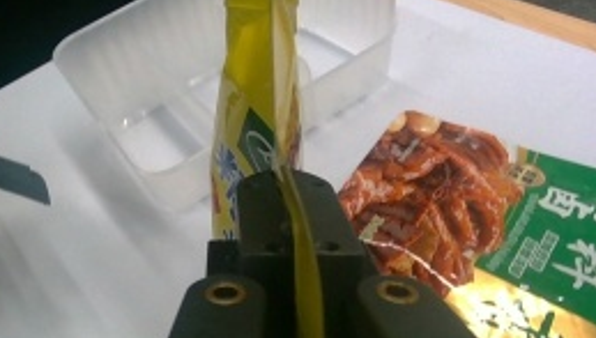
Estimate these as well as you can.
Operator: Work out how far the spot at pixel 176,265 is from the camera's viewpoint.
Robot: Looks like 32.5 cm.
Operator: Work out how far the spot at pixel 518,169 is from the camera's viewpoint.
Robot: Looks like 33.2 cm.
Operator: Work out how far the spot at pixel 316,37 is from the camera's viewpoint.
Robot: Looks like 47.5 cm.
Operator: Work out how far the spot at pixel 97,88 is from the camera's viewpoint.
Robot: Looks like 39.2 cm.
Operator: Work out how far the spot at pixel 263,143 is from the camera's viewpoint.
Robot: Looks like 11.8 cm.
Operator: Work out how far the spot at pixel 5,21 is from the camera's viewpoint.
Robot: Looks like 117.1 cm.
